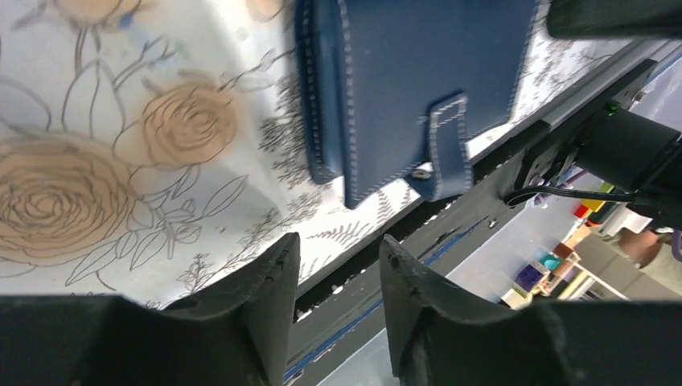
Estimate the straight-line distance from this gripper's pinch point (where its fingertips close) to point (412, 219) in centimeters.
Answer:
10.1

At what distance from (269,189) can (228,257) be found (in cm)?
3.5

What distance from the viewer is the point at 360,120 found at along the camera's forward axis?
11.1 centimetres

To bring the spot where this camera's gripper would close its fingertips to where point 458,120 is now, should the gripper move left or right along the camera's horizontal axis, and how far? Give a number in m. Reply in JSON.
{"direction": "right", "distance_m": 0.049}

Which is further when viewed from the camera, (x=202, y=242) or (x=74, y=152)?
(x=202, y=242)

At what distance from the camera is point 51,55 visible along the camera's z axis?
73 millimetres

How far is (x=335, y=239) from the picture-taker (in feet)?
0.612

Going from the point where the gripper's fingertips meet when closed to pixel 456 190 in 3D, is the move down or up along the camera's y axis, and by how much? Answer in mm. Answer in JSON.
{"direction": "up", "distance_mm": 22}

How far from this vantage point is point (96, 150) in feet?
0.294

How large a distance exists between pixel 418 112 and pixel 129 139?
0.303ft

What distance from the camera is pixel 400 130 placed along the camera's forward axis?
0.124 m

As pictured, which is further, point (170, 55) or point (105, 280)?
point (105, 280)

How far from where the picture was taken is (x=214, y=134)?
4.23 inches

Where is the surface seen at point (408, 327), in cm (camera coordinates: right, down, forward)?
(1.5, 3.0, 7.8)

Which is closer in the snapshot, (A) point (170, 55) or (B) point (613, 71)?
(A) point (170, 55)

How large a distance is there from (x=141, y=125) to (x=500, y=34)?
0.131m

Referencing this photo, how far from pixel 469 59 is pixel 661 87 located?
0.495 meters

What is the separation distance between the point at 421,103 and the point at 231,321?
0.322 feet

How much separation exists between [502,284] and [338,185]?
545 millimetres

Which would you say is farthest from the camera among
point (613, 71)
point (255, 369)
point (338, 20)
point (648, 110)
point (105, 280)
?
point (648, 110)

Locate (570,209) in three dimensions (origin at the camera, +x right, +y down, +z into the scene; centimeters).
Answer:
(39.2, 2.2, 59.0)

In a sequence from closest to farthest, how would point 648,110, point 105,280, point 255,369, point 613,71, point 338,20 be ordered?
point 255,369
point 338,20
point 105,280
point 613,71
point 648,110

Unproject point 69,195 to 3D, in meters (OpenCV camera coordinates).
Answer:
(-0.073, 0.000, 0.092)

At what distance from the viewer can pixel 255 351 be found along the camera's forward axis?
0.072 meters

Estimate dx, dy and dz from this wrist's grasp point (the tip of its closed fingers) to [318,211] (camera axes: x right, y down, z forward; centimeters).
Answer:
(-0.9, -1.2, 1.3)

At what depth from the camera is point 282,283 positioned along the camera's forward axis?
10.3 centimetres

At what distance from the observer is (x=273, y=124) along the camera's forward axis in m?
0.119
